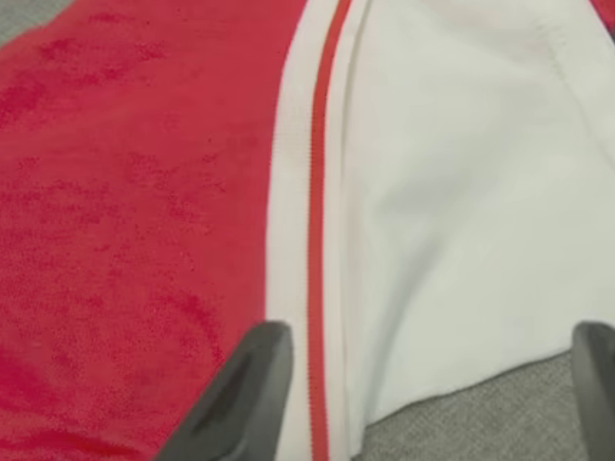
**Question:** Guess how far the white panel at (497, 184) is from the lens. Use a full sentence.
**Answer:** Measured from the camera, the white panel at (497, 184) is 7 inches away.

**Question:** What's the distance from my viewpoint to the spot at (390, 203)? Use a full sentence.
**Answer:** The range from the camera to the spot at (390, 203) is 7 inches.

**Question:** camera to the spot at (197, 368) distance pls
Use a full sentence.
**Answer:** From the lens, the spot at (197, 368) is about 6 inches away.

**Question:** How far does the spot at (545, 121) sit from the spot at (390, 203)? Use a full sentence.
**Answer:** The real-world distance between the spot at (390, 203) and the spot at (545, 121) is approximately 2 inches.

